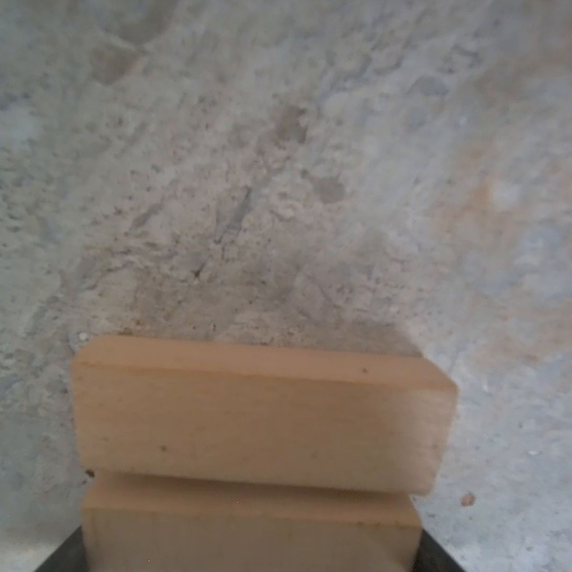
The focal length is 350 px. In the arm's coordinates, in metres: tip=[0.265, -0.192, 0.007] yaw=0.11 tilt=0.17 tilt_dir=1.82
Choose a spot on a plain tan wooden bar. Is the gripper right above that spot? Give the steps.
Plain tan wooden bar: at (178, 536)
Going straight down, the gripper lands at: (236, 539)
Offset right in the picture ≈ -0.012 m
Offset up in the picture ≈ 0.016 m
Picture right, in the arm's axes = (cos(yaw), sin(yaw)) = (cos(0.11), sin(0.11)) = (0.994, 0.110)
Picture up, in the arm's axes = (-sin(yaw), cos(yaw)) = (-0.110, 0.994)
Move = offset right · picture right + offset up · picture up = -0.012 · (0.994, 0.110) + 0.016 · (-0.110, 0.994) = (-0.014, 0.015) m
Target = tip + move = (0.265, -0.192) + (-0.014, 0.015) = (0.251, -0.177) m
Distance to move = √((-0.014)² + 0.015²) = 0.021 m
Lined up (within 0.02 m)? 0.021 ≥ 0.02, so no
